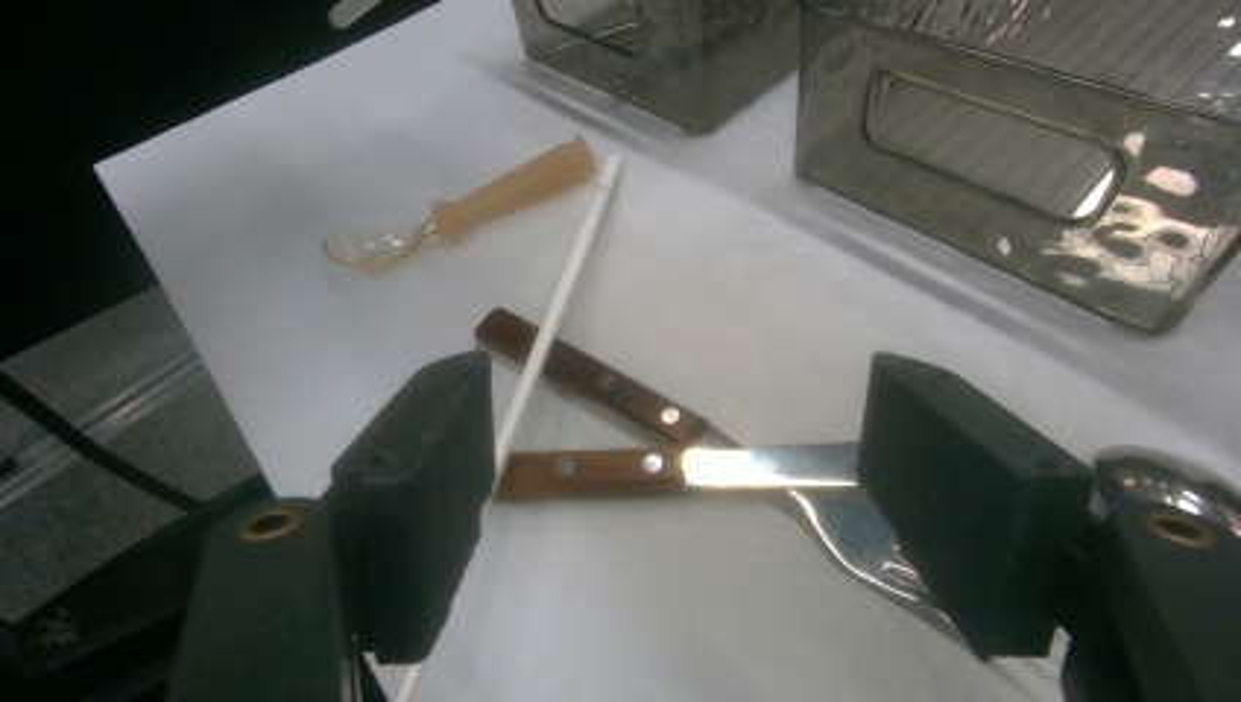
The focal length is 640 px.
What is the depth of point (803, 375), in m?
0.22
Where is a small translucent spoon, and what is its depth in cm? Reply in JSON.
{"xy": [367, 250], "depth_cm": 28.9}
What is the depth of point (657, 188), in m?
0.30
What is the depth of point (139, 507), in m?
1.01
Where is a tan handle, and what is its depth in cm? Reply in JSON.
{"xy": [557, 168], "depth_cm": 29.5}
